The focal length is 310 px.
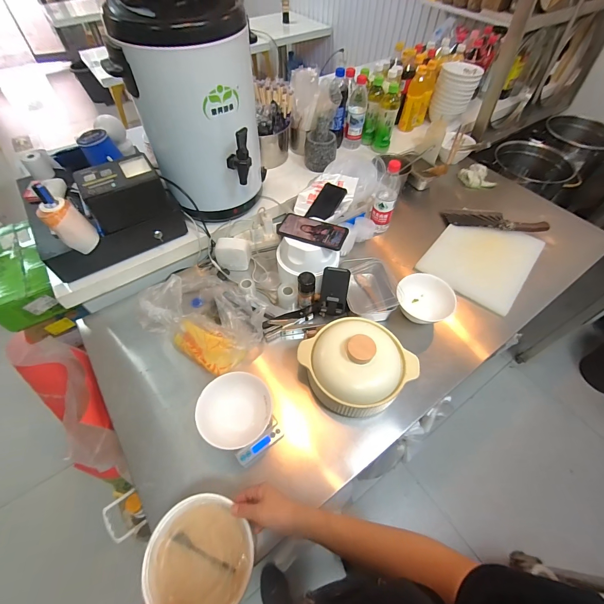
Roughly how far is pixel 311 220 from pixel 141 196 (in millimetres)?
413

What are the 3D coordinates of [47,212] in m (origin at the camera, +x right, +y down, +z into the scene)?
(-0.548, -0.192, 0.663)

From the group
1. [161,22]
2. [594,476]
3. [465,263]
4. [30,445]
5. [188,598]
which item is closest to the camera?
[188,598]

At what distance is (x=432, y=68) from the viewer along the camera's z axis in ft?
3.639

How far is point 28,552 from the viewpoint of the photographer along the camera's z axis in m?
1.244

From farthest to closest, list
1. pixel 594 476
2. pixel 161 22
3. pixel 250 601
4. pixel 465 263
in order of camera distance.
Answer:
1. pixel 594 476
2. pixel 250 601
3. pixel 465 263
4. pixel 161 22

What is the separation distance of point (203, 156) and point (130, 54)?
0.221 meters

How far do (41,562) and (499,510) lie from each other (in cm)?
193.6

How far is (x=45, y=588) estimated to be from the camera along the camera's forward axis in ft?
3.929

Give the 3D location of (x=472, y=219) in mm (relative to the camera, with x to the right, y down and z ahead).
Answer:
(566, -274, 1022)

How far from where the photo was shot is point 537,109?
1.378m

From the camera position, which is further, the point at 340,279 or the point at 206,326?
the point at 340,279

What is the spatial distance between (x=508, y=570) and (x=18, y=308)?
3.918 feet

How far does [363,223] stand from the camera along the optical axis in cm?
95.1

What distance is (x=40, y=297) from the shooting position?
0.894 m

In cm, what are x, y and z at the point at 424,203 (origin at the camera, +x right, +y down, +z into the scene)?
(46.2, -37.1, 116.6)

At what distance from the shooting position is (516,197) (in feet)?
3.860

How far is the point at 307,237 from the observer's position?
0.747 meters

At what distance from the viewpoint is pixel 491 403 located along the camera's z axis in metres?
1.503

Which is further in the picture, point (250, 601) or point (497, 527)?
point (497, 527)

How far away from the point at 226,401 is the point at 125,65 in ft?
2.232

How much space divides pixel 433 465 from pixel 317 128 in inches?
55.23

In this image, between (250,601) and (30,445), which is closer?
(250,601)
